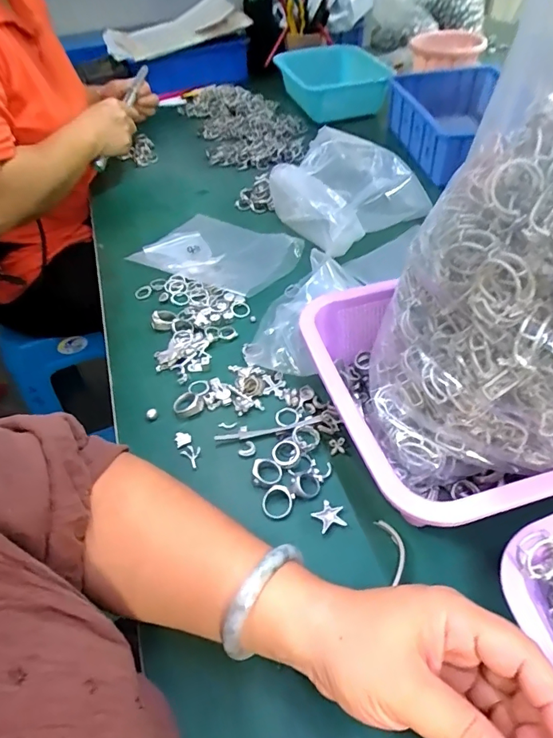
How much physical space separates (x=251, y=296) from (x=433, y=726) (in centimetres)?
41.5

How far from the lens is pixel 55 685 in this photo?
182 mm

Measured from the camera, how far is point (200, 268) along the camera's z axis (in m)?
0.550

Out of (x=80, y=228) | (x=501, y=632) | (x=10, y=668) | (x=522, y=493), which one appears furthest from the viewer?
(x=80, y=228)

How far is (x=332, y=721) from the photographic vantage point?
10.29 inches

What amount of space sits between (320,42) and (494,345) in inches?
44.69

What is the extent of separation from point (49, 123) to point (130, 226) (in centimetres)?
18.3

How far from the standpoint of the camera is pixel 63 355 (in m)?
0.928

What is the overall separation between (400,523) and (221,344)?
0.837ft

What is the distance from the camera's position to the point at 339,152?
0.613 meters

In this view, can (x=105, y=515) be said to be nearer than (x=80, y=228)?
Yes

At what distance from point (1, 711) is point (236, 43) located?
1.174 m

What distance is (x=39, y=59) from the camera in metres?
0.571

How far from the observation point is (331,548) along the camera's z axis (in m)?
0.337

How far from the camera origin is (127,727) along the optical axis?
19.6 cm

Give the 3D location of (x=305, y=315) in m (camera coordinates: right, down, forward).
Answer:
(0.025, -0.046, 0.393)

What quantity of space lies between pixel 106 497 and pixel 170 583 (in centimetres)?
6.8

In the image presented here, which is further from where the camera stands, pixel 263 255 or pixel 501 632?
pixel 263 255

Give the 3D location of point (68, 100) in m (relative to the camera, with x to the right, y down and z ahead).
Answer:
(-0.294, -0.379, 0.644)

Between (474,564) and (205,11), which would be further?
(205,11)

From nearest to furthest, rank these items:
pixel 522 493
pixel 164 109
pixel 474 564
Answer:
pixel 522 493 → pixel 474 564 → pixel 164 109

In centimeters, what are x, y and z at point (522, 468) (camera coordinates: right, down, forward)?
(15.8, 6.4, 29.3)

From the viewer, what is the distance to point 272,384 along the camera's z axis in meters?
0.441
